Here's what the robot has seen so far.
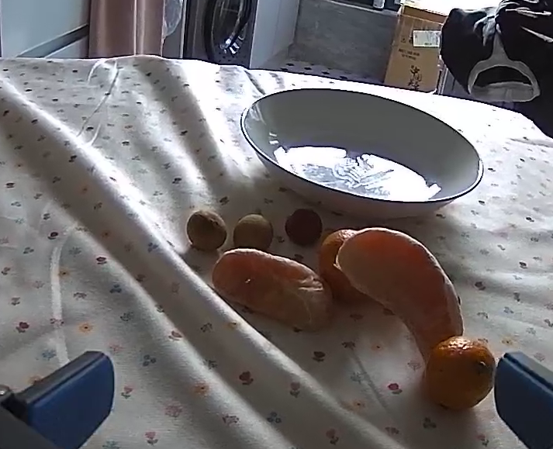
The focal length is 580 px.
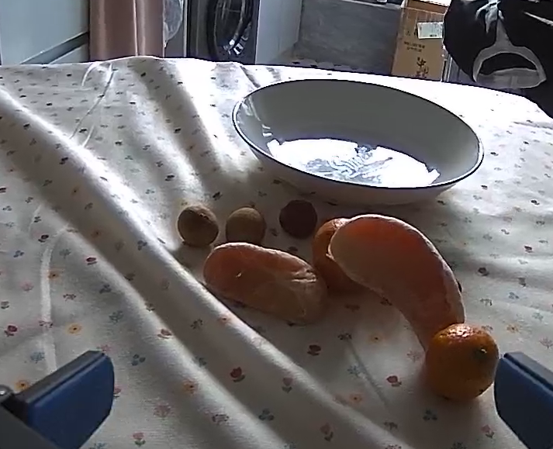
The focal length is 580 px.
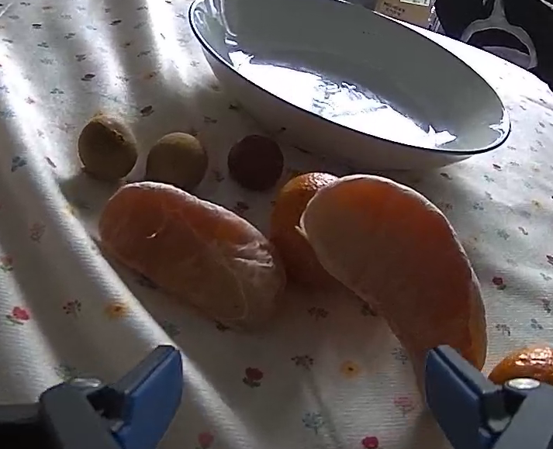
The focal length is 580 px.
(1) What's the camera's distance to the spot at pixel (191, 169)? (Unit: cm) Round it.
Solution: 25 centimetres
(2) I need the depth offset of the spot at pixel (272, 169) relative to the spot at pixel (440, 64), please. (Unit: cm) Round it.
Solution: -13 centimetres
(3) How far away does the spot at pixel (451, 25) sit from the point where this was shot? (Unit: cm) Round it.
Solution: 123 centimetres
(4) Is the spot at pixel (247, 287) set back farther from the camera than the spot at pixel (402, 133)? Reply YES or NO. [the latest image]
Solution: NO
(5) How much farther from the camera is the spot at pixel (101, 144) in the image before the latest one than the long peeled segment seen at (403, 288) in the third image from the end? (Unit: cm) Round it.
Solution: 16 centimetres
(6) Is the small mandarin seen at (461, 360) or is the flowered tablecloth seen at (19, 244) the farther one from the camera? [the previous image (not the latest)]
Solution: The flowered tablecloth
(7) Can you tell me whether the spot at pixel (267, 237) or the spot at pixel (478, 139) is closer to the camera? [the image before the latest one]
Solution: The spot at pixel (267, 237)
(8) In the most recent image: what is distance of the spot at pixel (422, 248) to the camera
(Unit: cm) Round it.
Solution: 20 centimetres
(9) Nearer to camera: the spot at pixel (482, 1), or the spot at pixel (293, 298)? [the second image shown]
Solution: The spot at pixel (293, 298)
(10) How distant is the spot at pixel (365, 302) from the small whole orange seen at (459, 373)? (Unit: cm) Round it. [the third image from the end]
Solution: 9 centimetres
